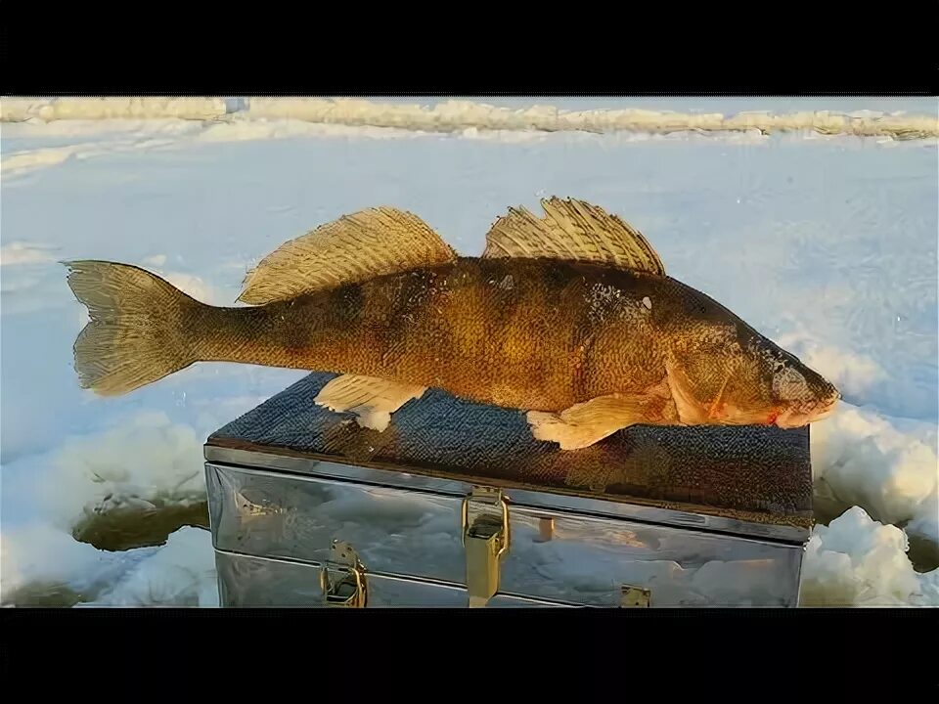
[INFO] width of the fish in scene: 13.6 centimetres
[INFO] the brass latch at pixel 484,544 physical width: 3.1 centimetres
[INFO] length (the metal tackle box): 42.2 centimetres
[INFO] the tackle box lid len: 42.5 centimetres
[INFO] bigger of the brass latch at pixel 484,544 and the fish: the fish
